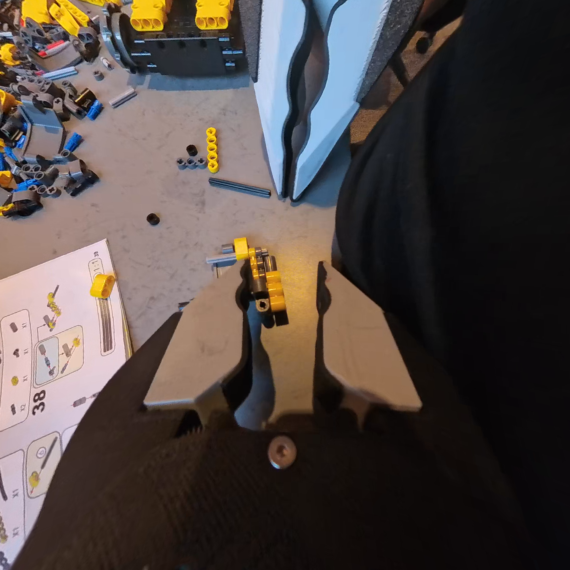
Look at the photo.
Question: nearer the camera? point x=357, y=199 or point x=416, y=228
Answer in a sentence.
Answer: Of point x=416, y=228 and point x=357, y=199, the one nearer the lens is point x=416, y=228.

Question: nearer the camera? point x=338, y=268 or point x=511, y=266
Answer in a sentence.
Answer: Of point x=511, y=266 and point x=338, y=268, the one nearer the lens is point x=511, y=266.

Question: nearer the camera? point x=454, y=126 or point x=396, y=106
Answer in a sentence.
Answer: Of point x=396, y=106 and point x=454, y=126, the one nearer the lens is point x=454, y=126.

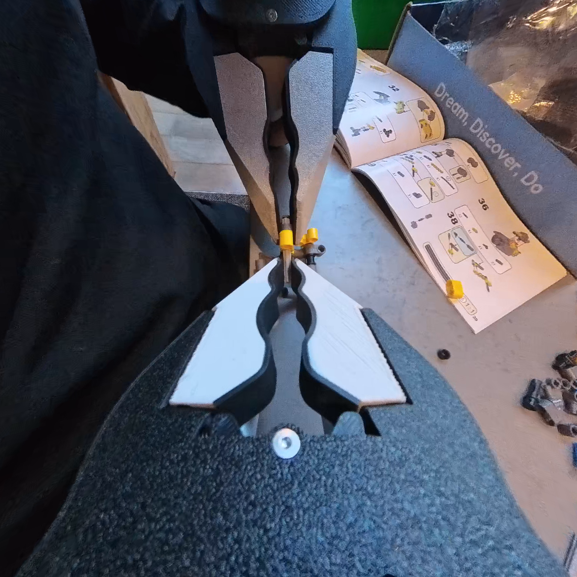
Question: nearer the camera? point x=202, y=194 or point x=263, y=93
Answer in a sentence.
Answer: Of point x=263, y=93 and point x=202, y=194, the one nearer the lens is point x=263, y=93.

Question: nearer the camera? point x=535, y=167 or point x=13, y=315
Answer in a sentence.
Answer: Of point x=13, y=315 and point x=535, y=167, the one nearer the lens is point x=13, y=315.

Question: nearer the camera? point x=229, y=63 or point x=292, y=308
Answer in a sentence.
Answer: Of point x=292, y=308 and point x=229, y=63, the one nearer the lens is point x=229, y=63.

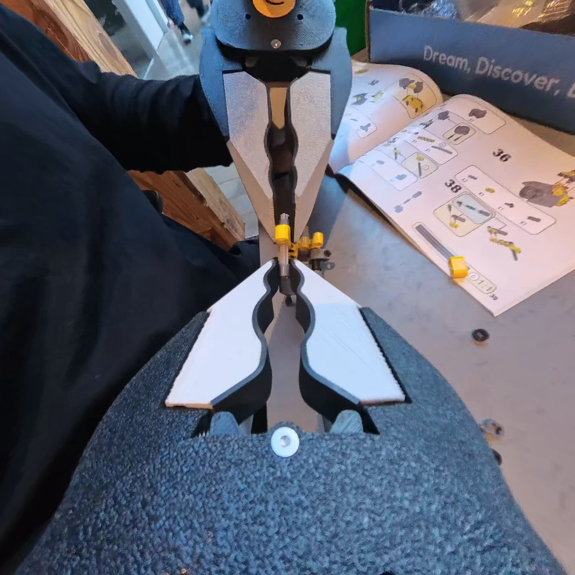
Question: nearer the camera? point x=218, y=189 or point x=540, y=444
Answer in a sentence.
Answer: Of point x=540, y=444 and point x=218, y=189, the one nearer the lens is point x=540, y=444.

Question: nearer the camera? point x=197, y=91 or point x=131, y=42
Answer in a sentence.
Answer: Of point x=131, y=42 and point x=197, y=91, the one nearer the lens is point x=197, y=91.

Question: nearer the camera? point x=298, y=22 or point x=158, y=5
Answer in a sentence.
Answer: Of point x=158, y=5 and point x=298, y=22, the one nearer the lens is point x=298, y=22.

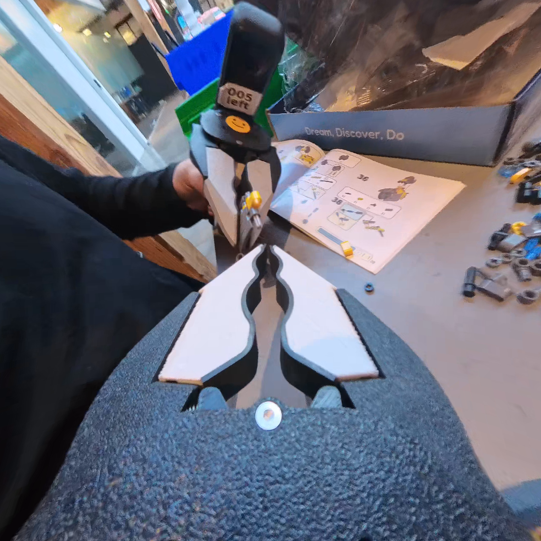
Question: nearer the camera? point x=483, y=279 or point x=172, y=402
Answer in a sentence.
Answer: Of point x=172, y=402 and point x=483, y=279, the one nearer the lens is point x=172, y=402.

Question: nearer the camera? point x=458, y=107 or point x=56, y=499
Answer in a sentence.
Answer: Of point x=56, y=499 and point x=458, y=107, the one nearer the lens is point x=56, y=499.

